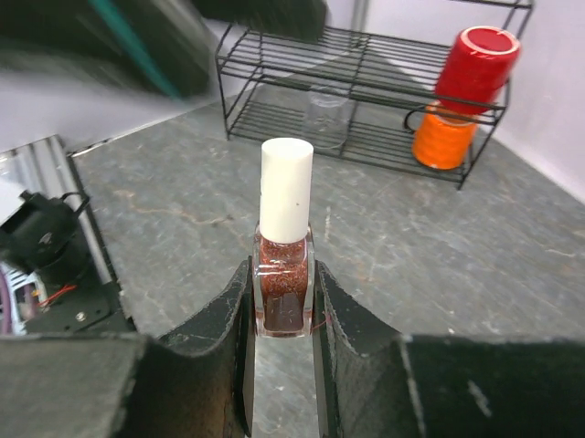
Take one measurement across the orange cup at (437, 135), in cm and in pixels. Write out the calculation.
True size ≈ 8.5 cm
Edges: (419, 127), (467, 149)
Size in the image = √((467 - 419)² + (149 - 127)²) = 53 px
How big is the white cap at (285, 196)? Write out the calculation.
True size ≈ 3.2 cm
Edges: (284, 243), (287, 138)
Size in the image = √((287 - 284)² + (243 - 138)²) = 105 px
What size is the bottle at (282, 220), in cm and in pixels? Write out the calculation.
True size ≈ 6.5 cm
Edges: (281, 138), (284, 336)
Size in the image = √((284 - 281)² + (336 - 138)²) = 198 px
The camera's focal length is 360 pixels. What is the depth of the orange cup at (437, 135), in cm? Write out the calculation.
Distance from the camera = focal length · true size / size in the image = 360 · 8.5 / 53 = 57.7 cm
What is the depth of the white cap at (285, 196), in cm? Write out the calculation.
Distance from the camera = focal length · true size / size in the image = 360 · 3.2 / 105 = 11.0 cm
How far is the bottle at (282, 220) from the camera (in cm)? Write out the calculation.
Distance from the camera = focal length · true size / size in the image = 360 · 6.5 / 198 = 11.8 cm
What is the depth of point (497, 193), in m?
0.60
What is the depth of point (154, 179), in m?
0.61
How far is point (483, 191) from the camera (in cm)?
60.4
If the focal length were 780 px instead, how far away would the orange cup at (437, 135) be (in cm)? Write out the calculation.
Distance from the camera = focal length · true size / size in the image = 780 · 8.5 / 53 = 125.1 cm
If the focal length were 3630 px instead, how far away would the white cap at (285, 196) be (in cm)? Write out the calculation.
Distance from the camera = focal length · true size / size in the image = 3630 · 3.2 / 105 = 110.6 cm
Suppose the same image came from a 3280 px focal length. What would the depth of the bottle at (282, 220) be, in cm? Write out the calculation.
Distance from the camera = focal length · true size / size in the image = 3280 · 6.5 / 198 = 107.7 cm
